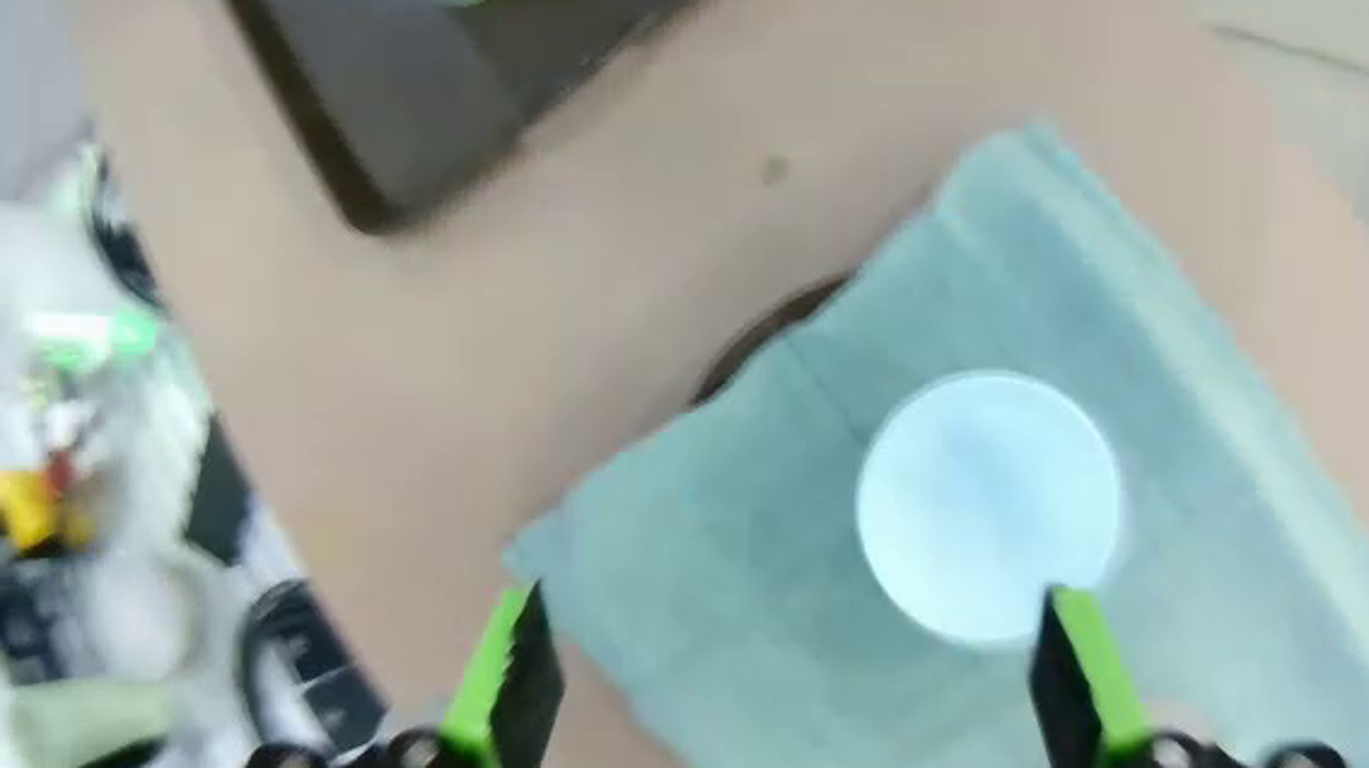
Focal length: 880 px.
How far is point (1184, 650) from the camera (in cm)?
38.9
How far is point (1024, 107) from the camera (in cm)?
42.6
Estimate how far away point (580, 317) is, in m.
0.441
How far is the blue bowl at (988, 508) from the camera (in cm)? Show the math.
Actual size: about 11.5 cm
Edge pixels: (882, 590), (1090, 418)
Size in the image = sqrt((1090 - 882)^2 + (590 - 418)^2) = 270 px
Distance from the camera = focal length * actual size / size in the image = 880 * 11.5 / 270 = 37.5 cm
